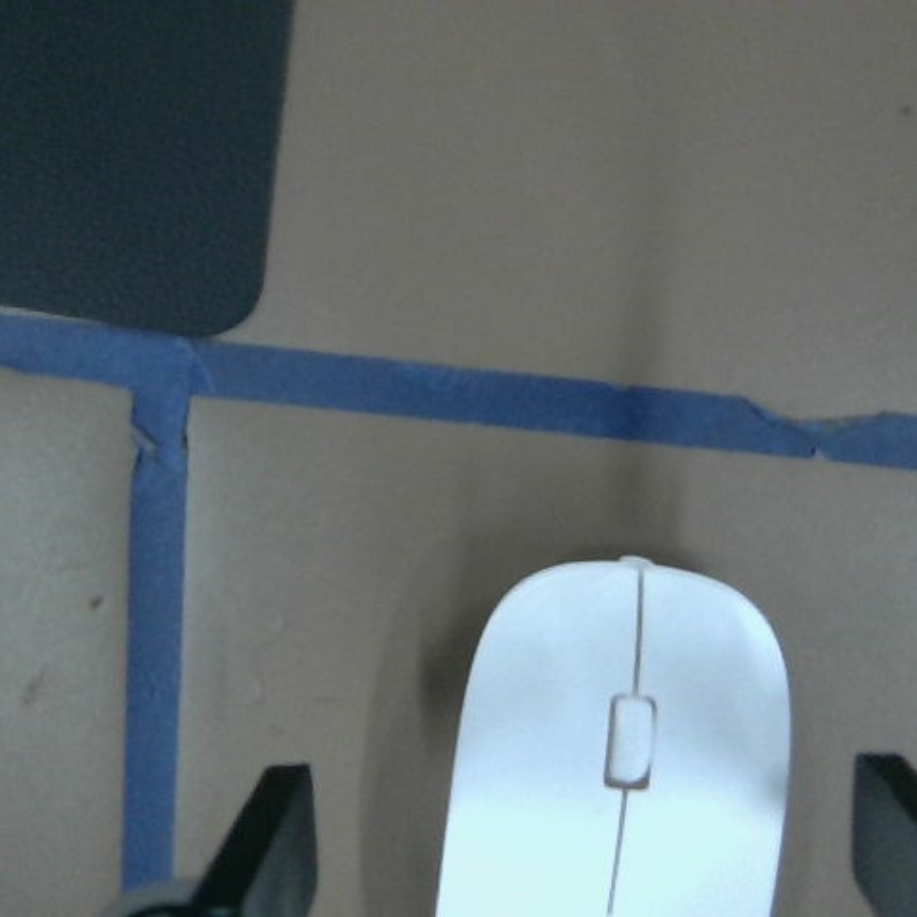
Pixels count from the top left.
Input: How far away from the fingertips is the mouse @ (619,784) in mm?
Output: 15 mm
